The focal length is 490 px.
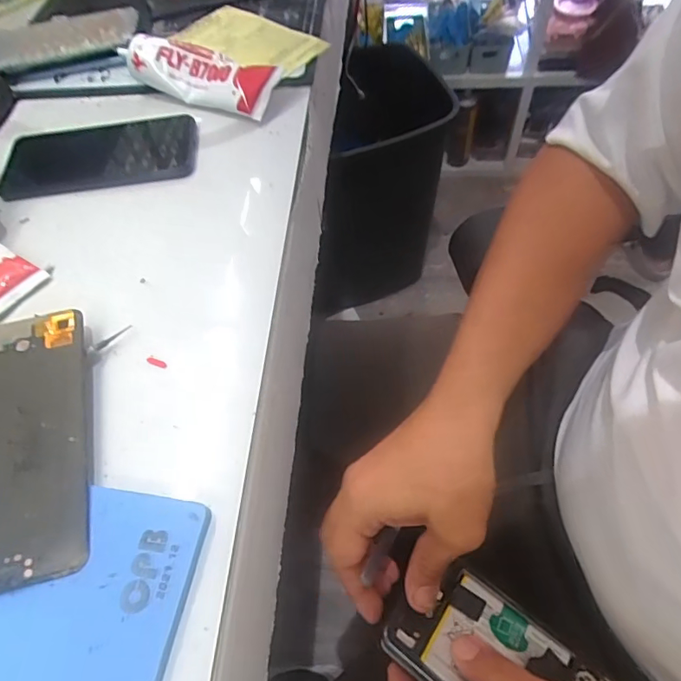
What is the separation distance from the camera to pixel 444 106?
45.46 inches

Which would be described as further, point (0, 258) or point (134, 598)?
point (0, 258)

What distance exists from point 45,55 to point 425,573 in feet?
1.924

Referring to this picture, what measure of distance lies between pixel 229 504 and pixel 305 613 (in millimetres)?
761

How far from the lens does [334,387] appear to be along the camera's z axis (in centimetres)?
51.9

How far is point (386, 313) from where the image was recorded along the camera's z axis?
125.4cm

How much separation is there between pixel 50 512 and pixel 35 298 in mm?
165

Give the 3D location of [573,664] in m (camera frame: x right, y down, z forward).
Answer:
(0.143, 0.199, 0.301)

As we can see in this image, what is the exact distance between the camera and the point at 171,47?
0.450 meters

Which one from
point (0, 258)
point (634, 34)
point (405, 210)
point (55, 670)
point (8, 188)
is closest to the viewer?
point (55, 670)

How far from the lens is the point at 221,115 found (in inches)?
17.44

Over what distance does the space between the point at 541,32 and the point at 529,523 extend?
1201mm

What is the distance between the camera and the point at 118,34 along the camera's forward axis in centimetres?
48.6

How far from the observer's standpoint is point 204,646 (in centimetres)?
22.6

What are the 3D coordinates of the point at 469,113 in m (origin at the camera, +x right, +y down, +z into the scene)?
(0.342, -0.603, 1.305)

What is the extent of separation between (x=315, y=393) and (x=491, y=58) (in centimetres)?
112.8

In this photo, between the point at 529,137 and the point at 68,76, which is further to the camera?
the point at 529,137

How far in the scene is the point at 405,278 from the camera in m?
1.337

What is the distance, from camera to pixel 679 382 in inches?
10.71

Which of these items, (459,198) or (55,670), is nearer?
(55,670)

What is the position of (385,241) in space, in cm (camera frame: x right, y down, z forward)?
(10.7, -23.7, 117.0)

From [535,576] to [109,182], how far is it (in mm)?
460

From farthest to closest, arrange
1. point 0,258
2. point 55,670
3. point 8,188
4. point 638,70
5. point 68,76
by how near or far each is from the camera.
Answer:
point 68,76
point 8,188
point 0,258
point 638,70
point 55,670
